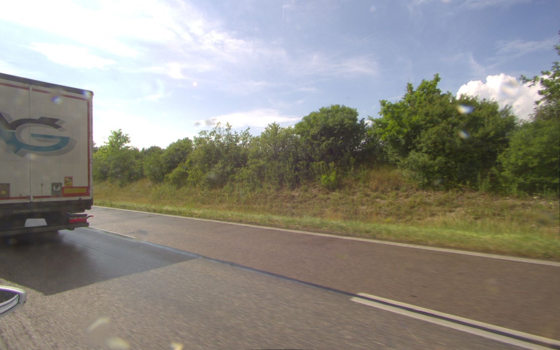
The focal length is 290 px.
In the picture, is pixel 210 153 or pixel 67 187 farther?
pixel 210 153

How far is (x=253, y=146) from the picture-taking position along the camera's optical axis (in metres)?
24.4

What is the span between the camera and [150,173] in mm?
31820

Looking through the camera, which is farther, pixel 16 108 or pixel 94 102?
pixel 94 102

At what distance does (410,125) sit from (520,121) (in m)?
4.67

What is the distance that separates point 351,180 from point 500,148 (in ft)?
22.9

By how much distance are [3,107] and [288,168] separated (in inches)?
576

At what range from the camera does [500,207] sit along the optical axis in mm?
11011

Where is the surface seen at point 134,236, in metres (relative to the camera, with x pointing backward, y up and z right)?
(-7.90, -1.50, -4.02)

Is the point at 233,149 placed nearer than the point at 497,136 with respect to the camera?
No

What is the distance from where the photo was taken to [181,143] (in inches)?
1185

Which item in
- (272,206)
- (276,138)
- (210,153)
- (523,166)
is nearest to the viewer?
(523,166)

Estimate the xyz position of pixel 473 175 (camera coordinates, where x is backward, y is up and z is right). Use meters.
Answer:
(-12.57, 0.19, 8.48)

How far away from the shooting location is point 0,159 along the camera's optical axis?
20.5 ft

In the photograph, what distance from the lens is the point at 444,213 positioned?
464 inches

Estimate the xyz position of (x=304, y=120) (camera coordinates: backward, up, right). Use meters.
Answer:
(-19.46, 3.90, 1.63)

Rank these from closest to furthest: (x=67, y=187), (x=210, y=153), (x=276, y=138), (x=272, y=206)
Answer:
(x=67, y=187), (x=272, y=206), (x=276, y=138), (x=210, y=153)

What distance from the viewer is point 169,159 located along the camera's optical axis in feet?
97.0

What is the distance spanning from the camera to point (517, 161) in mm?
11460

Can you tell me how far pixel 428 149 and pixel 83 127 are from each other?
13.5 m

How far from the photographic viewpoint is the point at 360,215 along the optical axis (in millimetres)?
13171

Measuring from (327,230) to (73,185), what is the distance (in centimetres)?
690

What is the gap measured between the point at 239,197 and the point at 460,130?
13.5 metres
